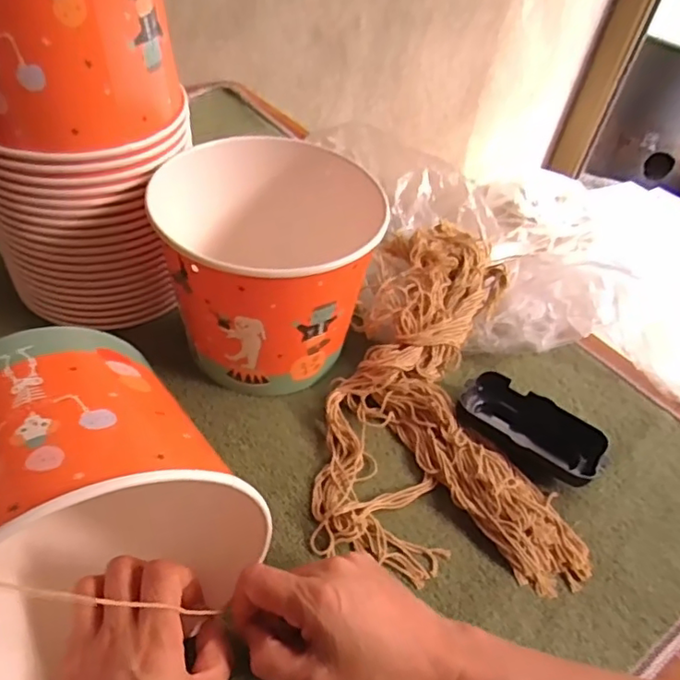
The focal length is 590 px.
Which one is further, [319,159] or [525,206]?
[525,206]

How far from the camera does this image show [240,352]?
0.43m

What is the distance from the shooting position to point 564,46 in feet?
4.54

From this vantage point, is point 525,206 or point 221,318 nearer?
point 221,318

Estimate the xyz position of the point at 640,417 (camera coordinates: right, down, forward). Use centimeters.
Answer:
(24.5, 6.8, 49.0)

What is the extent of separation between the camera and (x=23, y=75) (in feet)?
1.20

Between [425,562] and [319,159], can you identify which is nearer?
[425,562]

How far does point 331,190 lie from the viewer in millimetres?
470

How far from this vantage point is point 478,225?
1.996 ft

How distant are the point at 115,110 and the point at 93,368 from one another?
0.19 m

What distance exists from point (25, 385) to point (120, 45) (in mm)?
228

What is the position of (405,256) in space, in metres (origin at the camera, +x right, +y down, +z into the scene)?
(0.058, -0.070, 0.547)

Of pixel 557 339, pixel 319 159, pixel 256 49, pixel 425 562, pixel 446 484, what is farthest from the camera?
pixel 256 49

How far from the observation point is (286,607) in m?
0.29

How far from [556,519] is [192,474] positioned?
0.888ft

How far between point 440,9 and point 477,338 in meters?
0.78

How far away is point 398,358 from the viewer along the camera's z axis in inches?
18.44

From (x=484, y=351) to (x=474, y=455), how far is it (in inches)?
4.62

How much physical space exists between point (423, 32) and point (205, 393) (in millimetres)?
869

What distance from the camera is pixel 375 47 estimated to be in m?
1.03

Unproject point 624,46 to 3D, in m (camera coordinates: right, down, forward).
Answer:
(0.607, -0.613, 1.395)

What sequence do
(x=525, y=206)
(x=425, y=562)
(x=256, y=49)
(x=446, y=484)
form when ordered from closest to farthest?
1. (x=425, y=562)
2. (x=446, y=484)
3. (x=256, y=49)
4. (x=525, y=206)

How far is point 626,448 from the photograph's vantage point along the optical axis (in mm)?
462
